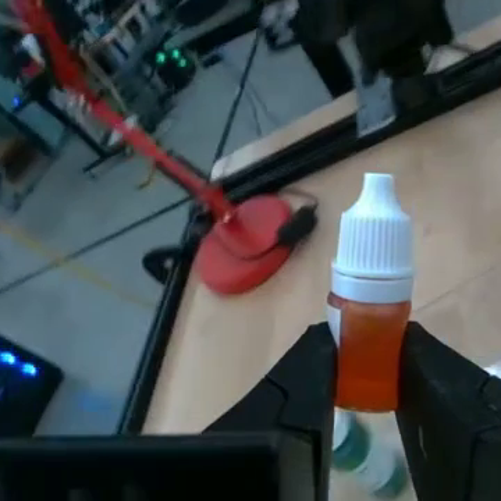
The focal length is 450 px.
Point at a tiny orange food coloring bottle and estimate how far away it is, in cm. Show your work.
Location: (372, 279)
Edges: (357, 409), (382, 174)
Apparent size = √((382 − 357)² + (409 − 174)²) = 236 px
Actual size ≈ 5.0 cm
Distance = focal length × actual size / apparent size = 450 × 5.0 / 236 = 9.5 cm
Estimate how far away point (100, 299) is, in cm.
277.7
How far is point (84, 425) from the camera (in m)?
2.060
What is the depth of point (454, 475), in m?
0.066
